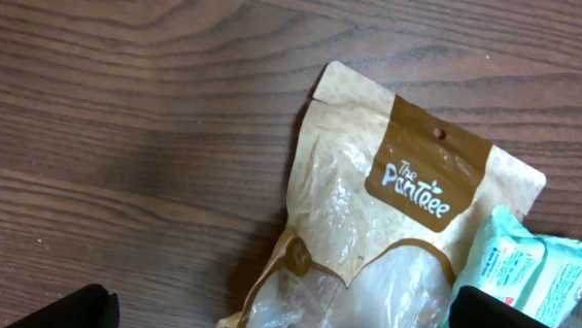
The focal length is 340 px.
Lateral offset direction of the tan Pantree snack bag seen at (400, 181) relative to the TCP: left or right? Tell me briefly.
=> Right, I think.
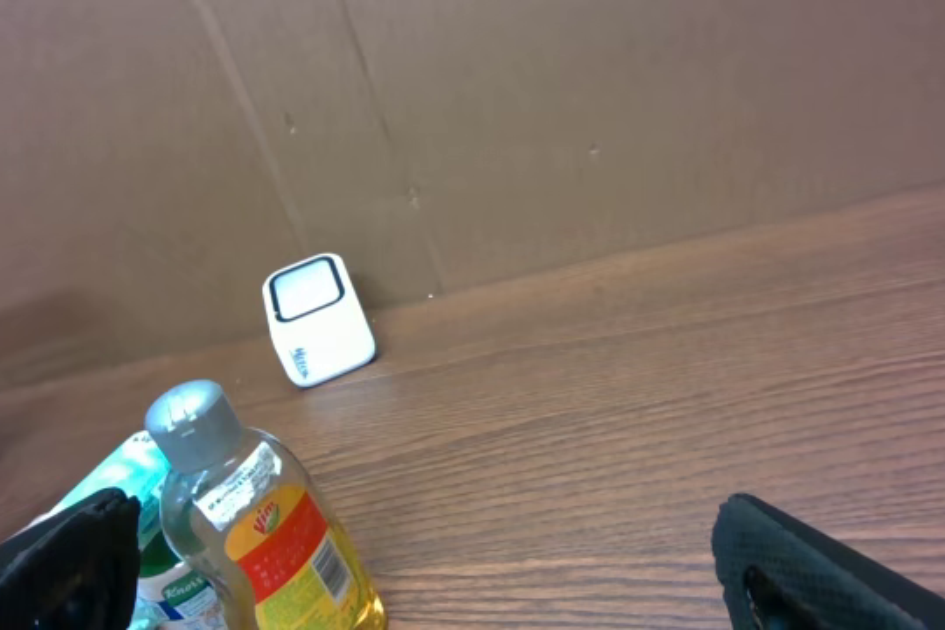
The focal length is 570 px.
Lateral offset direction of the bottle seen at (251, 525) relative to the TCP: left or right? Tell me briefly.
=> Left, I think.
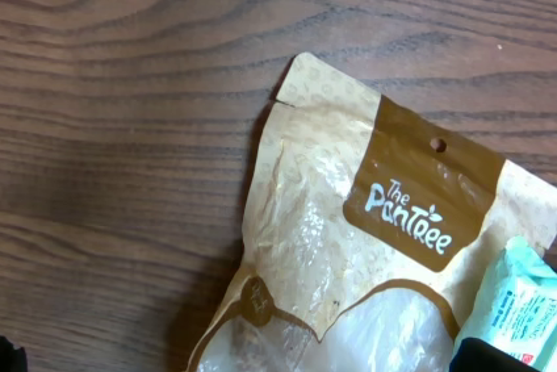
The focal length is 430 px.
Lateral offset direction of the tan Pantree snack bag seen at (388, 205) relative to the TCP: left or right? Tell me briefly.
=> Right, I think.
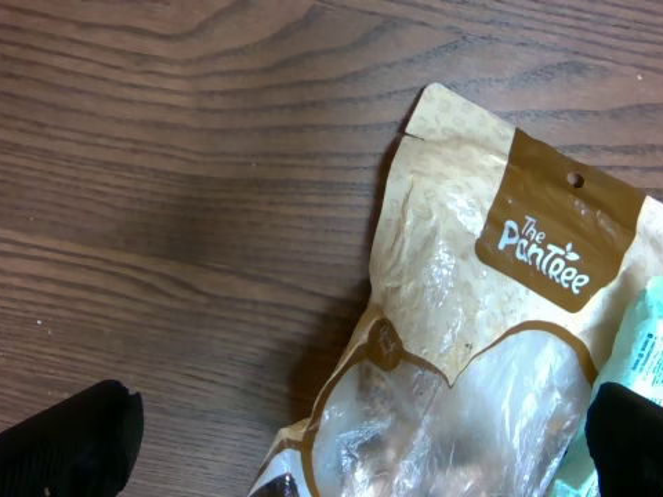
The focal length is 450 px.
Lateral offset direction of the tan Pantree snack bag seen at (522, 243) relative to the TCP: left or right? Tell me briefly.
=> Right, I think.
